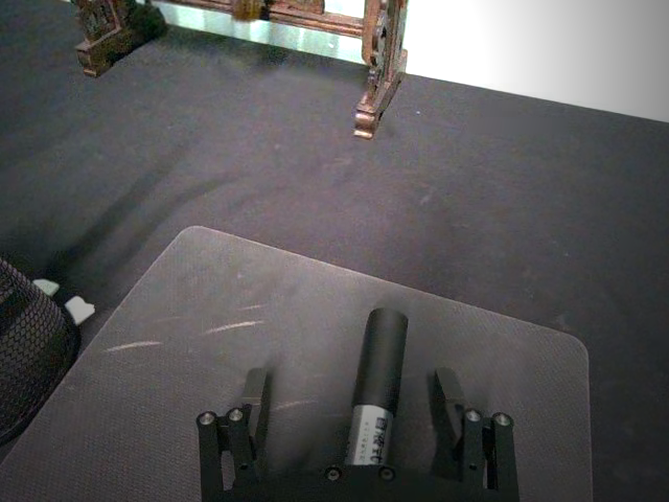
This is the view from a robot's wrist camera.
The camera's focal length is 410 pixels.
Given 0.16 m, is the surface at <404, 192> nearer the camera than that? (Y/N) N
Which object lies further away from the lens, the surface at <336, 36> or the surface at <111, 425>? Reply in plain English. The surface at <336, 36> sits farther back.
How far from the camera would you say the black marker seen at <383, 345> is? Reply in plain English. Somewhere near 0.181 m.
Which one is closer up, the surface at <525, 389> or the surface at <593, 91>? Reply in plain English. Should be the surface at <525, 389>.
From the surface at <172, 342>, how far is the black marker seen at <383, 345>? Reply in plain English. About 0.103 m apart.
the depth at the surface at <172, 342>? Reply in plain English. About 0.202 m.
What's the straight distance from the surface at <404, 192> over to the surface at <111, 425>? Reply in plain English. approx 0.202 m
